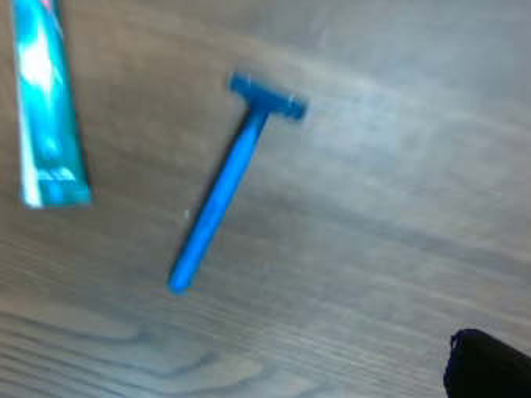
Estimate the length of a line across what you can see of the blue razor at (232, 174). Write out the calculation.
Physical size ≈ 11.2 cm
Endpoints: (180, 293), (270, 90)
Size in pixels = sqrt((270 - 180)^2 + (293 - 90)^2) = 222 px
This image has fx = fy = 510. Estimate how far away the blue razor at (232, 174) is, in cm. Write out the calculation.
Distance = focal length * physical size / size in pixels = 510 * 11.2 / 222 = 25.7 cm
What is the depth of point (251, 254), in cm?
26.3
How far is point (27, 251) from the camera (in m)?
0.271
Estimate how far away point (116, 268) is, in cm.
26.9
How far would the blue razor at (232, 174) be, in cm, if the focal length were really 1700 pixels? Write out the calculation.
Distance = focal length * physical size / size in pixels = 1700 * 11.2 / 222 = 85.8 cm
